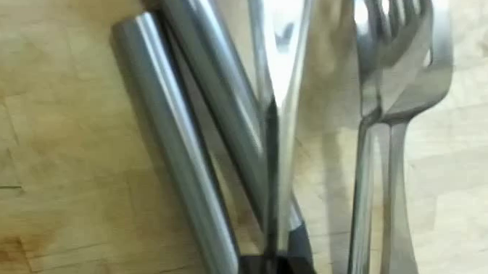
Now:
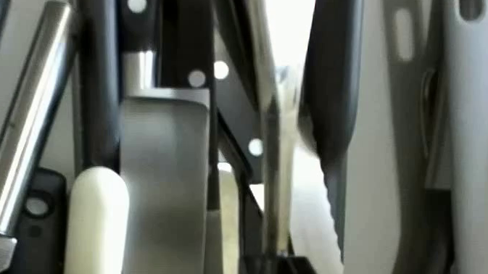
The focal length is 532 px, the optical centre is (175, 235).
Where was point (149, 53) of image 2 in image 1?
out of view
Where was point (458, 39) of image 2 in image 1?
out of view
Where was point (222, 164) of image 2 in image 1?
out of view
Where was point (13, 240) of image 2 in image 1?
out of view
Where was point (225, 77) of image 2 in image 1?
out of view
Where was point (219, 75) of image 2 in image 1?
out of view
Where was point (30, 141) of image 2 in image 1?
out of view
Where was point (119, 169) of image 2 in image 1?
out of view
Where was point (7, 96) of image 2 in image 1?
out of view
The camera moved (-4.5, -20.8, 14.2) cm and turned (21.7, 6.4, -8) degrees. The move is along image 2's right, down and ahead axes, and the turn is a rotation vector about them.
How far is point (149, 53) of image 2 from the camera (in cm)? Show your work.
Same point in image 1: out of view, so can't triangulate
Estimated depth ~ 21.5 cm
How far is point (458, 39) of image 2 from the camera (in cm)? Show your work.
Same point in image 1: out of view, so can't triangulate
Estimated depth ~ 22.4 cm
